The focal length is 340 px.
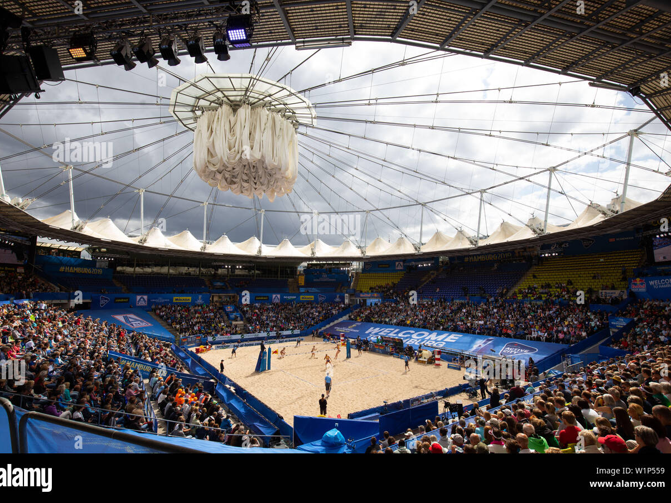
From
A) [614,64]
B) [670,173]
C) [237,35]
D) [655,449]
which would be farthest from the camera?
[670,173]

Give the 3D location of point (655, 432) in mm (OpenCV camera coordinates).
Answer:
(4151, 2349, 4511)

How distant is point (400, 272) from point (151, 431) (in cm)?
4896

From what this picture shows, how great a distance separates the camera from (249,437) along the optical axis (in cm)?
1014

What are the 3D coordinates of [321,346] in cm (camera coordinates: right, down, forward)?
(-155, 1048, 3770)

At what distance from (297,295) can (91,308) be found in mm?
26722

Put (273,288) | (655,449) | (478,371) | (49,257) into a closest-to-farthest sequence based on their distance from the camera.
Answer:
(655,449) < (478,371) < (49,257) < (273,288)

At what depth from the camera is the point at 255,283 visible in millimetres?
57853

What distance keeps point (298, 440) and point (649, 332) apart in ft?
75.6

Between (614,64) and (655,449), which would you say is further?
(614,64)

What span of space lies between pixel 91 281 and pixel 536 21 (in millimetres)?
51959

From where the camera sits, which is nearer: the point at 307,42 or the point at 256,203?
the point at 307,42

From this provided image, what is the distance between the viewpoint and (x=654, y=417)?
189 inches

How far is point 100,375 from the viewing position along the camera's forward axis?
43.2 ft

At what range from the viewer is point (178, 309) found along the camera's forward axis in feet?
142

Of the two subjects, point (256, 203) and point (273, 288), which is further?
point (273, 288)

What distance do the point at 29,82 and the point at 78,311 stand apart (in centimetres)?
3688

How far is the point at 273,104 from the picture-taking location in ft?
53.0

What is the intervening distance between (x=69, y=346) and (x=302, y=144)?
18.0 metres

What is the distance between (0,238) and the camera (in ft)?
116

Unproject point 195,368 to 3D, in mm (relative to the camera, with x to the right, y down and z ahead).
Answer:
(-9793, 8214, 23798)

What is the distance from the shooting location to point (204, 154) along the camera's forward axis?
47.4 feet

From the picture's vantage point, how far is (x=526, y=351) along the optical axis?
2749cm
